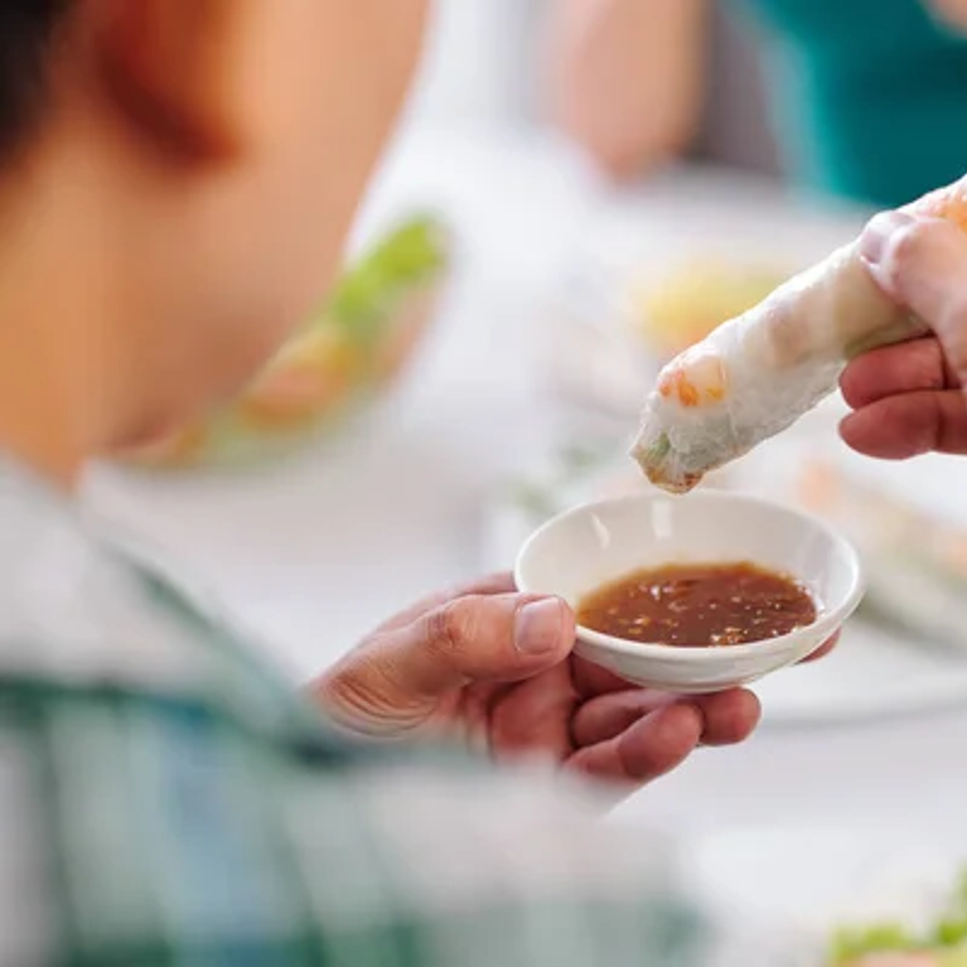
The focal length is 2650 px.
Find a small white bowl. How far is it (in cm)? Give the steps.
Pixel: (692, 540)
Opposite edges: (516, 564), (861, 591)
Apparent size = sqrt((861 - 516)**2 + (591 - 564)**2) = 346 px
True size ~ 8.5 cm
Distance from the camera = focal length * true size / apparent size = 2650 * 8.5 / 346 = 65.1 cm
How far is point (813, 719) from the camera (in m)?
0.857
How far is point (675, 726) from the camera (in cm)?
62.3
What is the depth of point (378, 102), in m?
0.559
